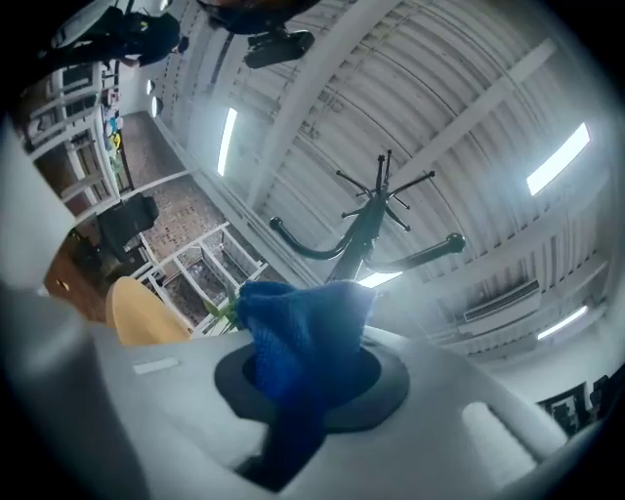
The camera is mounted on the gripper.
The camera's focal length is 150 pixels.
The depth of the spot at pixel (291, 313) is 6.3 centimeters.
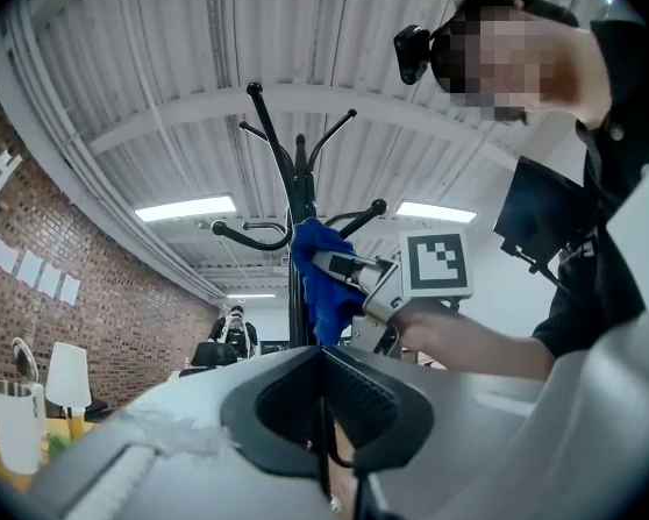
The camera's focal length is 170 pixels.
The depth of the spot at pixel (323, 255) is 22.4 centimeters.
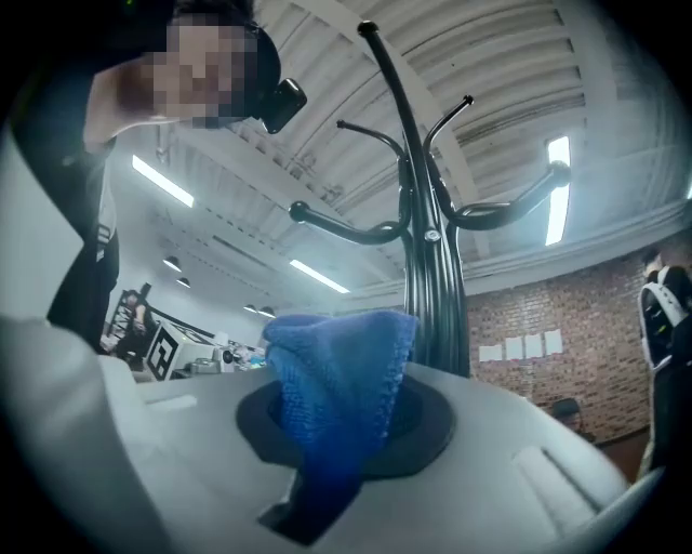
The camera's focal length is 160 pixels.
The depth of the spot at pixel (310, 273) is 262.7 centimeters.
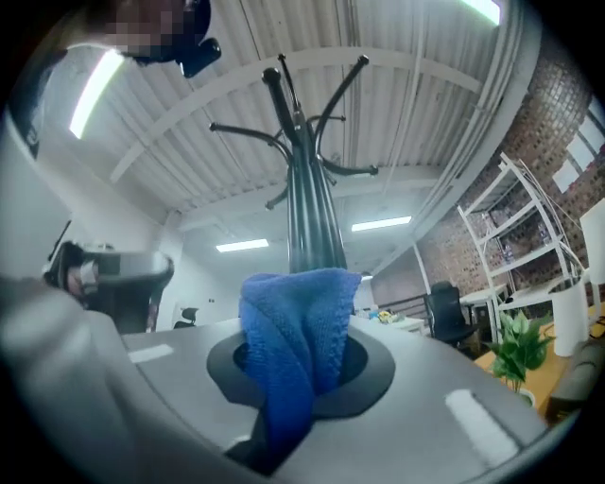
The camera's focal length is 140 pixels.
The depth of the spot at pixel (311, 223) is 14.7 centimeters.
